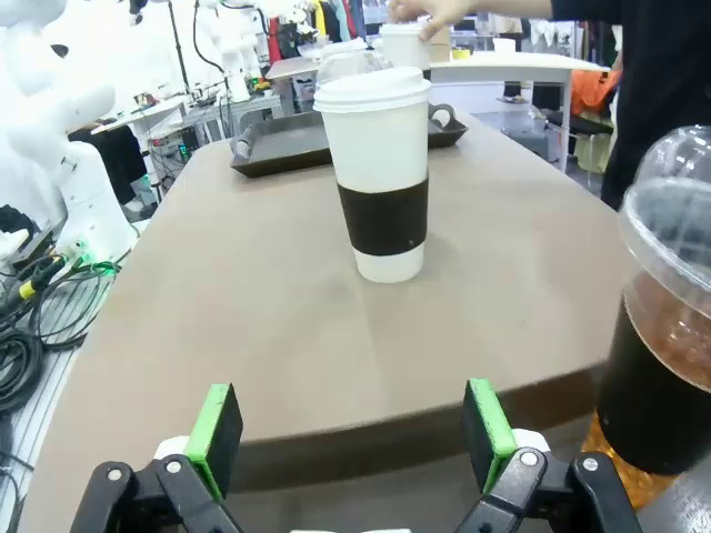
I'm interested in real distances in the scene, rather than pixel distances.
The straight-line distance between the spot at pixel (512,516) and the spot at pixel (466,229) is 35.7 centimeters.
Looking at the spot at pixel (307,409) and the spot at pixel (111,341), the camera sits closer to the spot at pixel (307,409).
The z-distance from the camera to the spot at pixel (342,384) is 26.2 centimeters.
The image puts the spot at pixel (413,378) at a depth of 26.0 centimeters.
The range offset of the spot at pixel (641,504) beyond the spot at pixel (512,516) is 7.6 centimeters.
